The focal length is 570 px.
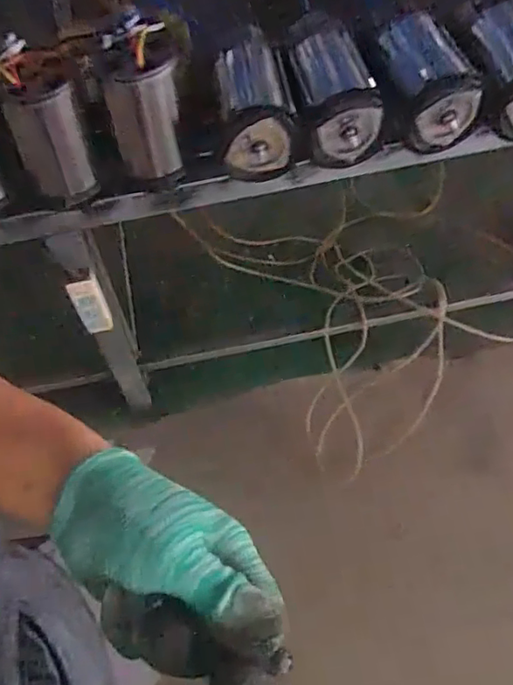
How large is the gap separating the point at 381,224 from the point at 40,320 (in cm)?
104.3

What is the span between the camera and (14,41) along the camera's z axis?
0.760 metres

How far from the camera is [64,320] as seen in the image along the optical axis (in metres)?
1.093

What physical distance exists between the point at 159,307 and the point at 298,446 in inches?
20.98

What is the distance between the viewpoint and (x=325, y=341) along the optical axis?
4.987ft

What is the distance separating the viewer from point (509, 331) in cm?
157.2

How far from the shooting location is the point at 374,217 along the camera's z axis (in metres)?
1.688

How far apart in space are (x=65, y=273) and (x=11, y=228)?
13.5 cm

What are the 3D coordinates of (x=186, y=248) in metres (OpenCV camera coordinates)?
(-0.196, -0.260, 1.557)

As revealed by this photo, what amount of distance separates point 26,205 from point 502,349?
50.08 inches

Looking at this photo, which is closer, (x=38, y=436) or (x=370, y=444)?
(x=38, y=436)

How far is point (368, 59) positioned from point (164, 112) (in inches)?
15.31

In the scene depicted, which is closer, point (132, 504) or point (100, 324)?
point (132, 504)

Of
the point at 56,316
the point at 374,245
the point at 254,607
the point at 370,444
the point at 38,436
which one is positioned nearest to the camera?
the point at 254,607

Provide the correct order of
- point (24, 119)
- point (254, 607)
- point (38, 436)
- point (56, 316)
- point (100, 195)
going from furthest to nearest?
point (56, 316)
point (100, 195)
point (24, 119)
point (38, 436)
point (254, 607)

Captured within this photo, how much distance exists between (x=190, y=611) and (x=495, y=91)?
33.17 inches

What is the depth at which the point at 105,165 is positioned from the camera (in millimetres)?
861

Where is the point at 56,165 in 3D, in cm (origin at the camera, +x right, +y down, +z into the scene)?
(-30.4, -26.8, 83.4)

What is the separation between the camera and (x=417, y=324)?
145.6 cm

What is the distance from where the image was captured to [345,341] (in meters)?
1.517

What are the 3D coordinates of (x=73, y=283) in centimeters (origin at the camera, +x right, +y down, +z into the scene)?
(-33.5, -10.9, 101.7)

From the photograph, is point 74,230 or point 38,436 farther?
point 74,230

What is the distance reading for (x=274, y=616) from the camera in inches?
11.25
